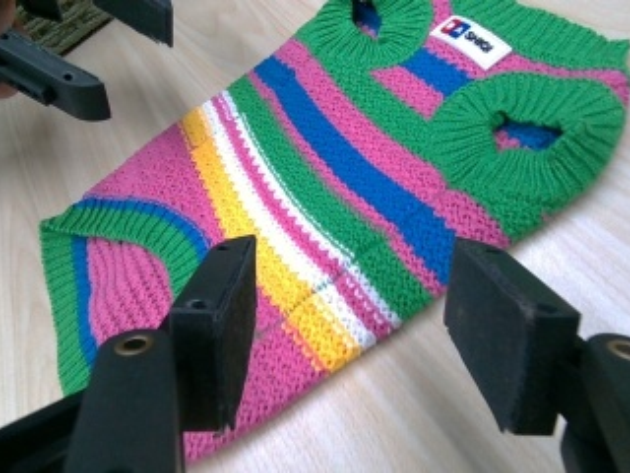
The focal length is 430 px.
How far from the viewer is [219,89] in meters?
0.250

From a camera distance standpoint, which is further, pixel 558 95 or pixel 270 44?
pixel 270 44

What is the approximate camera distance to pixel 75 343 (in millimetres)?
193

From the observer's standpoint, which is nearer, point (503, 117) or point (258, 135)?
point (503, 117)

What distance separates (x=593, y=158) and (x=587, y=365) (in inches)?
4.15

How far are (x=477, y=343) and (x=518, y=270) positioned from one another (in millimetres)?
17

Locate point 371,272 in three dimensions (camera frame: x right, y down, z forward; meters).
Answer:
(0.021, 0.013, 0.157)

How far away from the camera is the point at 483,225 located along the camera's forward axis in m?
0.148

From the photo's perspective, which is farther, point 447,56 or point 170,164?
point 170,164

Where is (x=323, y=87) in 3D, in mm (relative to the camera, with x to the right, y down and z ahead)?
(4, -71, 205)

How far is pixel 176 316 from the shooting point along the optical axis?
0.228 ft

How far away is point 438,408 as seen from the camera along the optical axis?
137mm

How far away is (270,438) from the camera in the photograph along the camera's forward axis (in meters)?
0.151

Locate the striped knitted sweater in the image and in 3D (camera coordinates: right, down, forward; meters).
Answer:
(367, 186), at (0.021, -0.020, 0.175)

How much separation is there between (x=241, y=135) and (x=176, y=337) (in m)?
0.160

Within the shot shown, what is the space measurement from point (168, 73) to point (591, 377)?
0.282 m

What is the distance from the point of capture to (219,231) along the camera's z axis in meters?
0.193

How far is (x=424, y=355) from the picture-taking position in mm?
146
